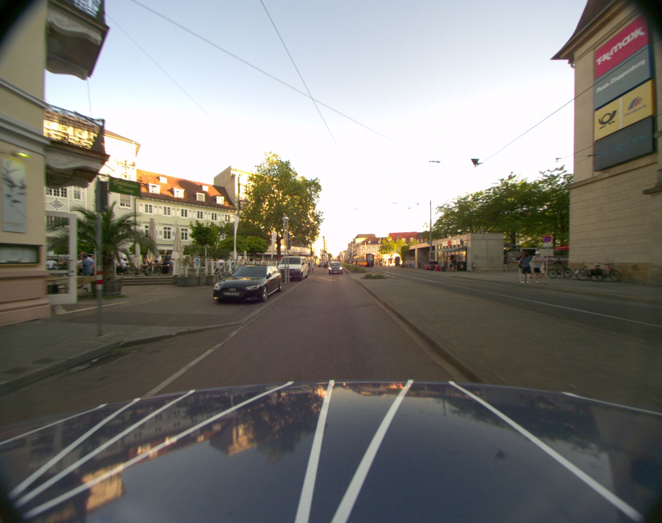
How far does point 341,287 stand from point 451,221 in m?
36.9

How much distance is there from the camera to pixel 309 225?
118 feet

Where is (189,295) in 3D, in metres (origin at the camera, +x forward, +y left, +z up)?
(10.92, 6.68, -1.47)

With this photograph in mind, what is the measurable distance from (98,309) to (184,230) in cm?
3688

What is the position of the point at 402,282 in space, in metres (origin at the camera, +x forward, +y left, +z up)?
(15.18, -4.61, -1.16)

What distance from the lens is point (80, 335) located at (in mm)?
5231

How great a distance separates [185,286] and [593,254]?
1034 inches

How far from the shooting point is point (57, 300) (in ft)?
21.7

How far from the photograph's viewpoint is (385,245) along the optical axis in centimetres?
7895

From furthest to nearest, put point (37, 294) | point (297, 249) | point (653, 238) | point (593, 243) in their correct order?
point (297, 249) > point (593, 243) > point (653, 238) > point (37, 294)

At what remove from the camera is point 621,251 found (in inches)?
558

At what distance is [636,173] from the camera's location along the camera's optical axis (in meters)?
13.5

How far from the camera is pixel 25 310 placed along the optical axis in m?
5.49

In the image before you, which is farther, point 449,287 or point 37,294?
point 449,287

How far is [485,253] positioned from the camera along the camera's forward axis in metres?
28.0

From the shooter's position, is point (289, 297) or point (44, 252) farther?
point (289, 297)

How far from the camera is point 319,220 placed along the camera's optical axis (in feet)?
118

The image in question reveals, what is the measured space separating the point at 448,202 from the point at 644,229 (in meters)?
31.8

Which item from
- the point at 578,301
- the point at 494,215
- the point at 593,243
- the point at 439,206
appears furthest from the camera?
the point at 439,206

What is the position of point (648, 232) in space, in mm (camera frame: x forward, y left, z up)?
(13031, -17705, 1755)

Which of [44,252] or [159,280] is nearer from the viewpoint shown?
[44,252]

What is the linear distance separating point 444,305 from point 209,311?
7.73m

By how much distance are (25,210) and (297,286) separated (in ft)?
36.0
